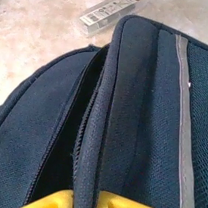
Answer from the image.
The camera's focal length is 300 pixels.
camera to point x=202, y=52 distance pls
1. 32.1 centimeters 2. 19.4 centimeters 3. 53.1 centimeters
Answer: 2
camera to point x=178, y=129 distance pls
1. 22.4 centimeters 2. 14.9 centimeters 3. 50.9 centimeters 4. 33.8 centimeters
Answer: 2
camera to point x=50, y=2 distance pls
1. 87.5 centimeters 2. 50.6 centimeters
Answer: 2
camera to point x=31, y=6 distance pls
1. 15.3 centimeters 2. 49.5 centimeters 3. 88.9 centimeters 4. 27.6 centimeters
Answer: 2
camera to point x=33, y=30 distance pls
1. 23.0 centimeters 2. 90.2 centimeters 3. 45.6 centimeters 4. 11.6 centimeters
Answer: 3
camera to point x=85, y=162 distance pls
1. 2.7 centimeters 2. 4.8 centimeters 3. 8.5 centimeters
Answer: 3
